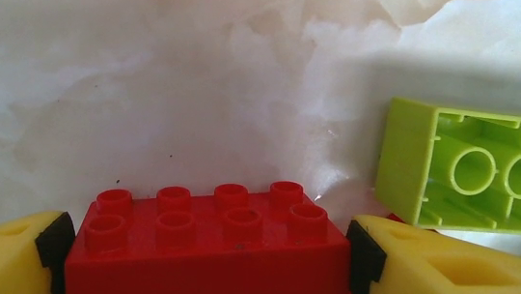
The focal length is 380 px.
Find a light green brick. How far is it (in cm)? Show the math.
Position in the image: (449, 167)
Edges: (444, 228), (462, 110)
Size in pixels = sqrt((462 - 444)**2 + (228 - 110)**2) = 119 px
True size ~ 3.1 cm
Distance = focal length * true size / size in pixels = 380 * 3.1 / 119 = 9.9 cm
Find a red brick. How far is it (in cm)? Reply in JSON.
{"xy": [207, 254], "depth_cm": 8.2}
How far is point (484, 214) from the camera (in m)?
0.10
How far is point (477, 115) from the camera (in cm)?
9.5
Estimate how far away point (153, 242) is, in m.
0.09
